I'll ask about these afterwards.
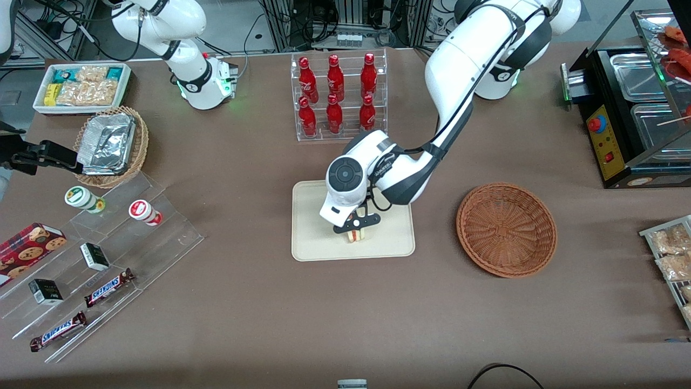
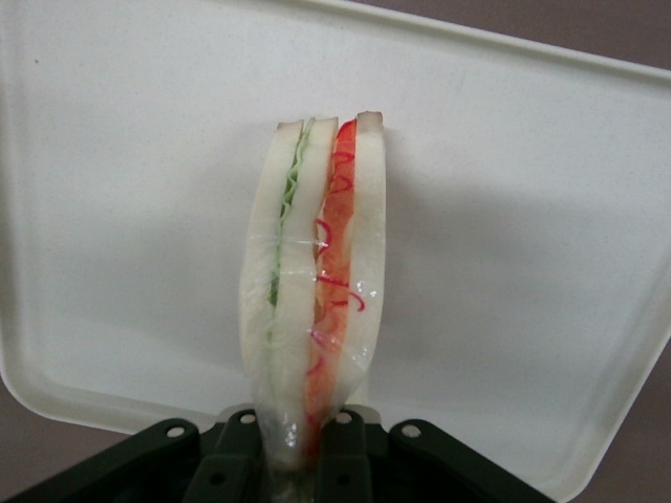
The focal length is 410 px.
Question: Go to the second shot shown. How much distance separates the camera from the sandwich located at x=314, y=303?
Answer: Looks like 12.6 centimeters.

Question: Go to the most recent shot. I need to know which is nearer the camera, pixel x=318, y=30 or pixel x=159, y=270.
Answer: The nearer one is pixel x=318, y=30.

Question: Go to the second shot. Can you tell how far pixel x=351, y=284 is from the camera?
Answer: About 13.0 centimeters.

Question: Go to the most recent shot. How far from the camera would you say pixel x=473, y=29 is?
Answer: It's 18.4 centimeters away.

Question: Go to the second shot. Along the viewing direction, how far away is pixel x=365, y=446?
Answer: 10.3 centimeters from the camera.

